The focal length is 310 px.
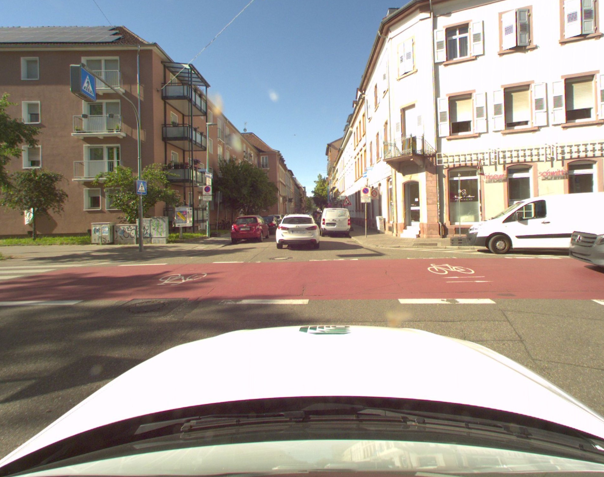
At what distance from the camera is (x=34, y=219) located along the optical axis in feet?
67.7

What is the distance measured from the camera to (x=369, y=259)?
9149 mm

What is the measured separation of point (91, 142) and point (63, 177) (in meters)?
2.75

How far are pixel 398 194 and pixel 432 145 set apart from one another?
3.14 meters

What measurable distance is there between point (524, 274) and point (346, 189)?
38458 mm

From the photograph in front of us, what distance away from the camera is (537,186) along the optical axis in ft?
43.7

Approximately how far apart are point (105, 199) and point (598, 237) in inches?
931

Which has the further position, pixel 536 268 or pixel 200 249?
pixel 200 249

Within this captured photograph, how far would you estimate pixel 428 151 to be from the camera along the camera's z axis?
15.1 m

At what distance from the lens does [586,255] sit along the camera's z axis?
6693mm

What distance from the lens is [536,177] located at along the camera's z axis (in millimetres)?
13282

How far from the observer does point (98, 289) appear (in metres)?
6.65

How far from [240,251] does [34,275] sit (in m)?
6.12

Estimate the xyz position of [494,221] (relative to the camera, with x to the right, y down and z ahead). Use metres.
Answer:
(6.42, -0.55, 9.83)

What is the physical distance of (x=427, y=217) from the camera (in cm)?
1546

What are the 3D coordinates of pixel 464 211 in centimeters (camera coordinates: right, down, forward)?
(818, -135, 1495)

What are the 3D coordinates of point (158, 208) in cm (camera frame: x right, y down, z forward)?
(-926, -199, 2068)

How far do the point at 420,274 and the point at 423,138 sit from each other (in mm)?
10830

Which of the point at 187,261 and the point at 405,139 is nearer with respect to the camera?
the point at 187,261

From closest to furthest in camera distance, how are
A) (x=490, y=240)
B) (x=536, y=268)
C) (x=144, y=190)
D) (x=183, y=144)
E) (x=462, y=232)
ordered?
(x=536, y=268) → (x=490, y=240) → (x=144, y=190) → (x=462, y=232) → (x=183, y=144)

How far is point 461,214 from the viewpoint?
49.4 feet

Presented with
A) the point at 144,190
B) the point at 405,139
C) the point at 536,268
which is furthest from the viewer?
the point at 405,139

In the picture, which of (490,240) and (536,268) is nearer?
(536,268)
